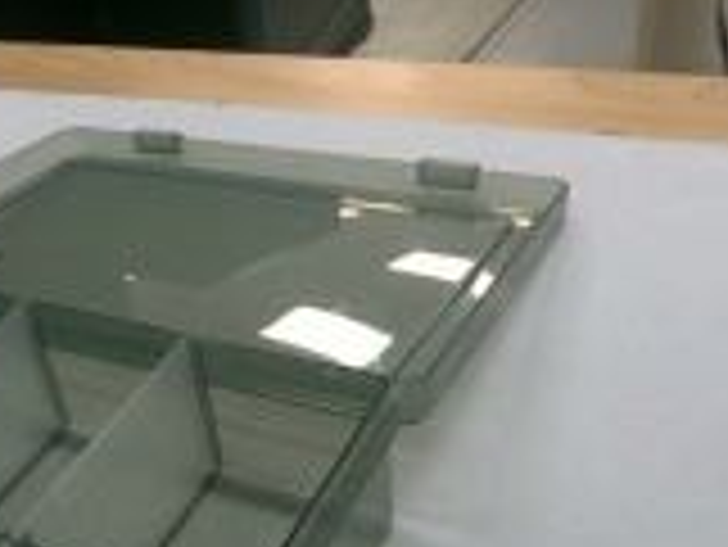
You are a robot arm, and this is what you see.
Question: From this vantage point, how far off is pixel column 657, row 495 in m? Digits only.
Answer: 0.227

Question: What's the distance from my viewpoint to pixel column 513, row 513 in m? Digits only.
Answer: 0.226

Question: Could you estimate how far pixel column 391, row 47 is from the camera in m? Digits only.
Answer: 2.318

Question: Work out how far pixel column 513, row 513 is from pixel column 391, row 47. In m, please. Digits only.
Answer: 2.167

Question: Let me know how far beyond pixel column 79, row 377 pixel column 499, row 29 sits along the viewing direction. In m, please. Digits only.
Answer: 2.089

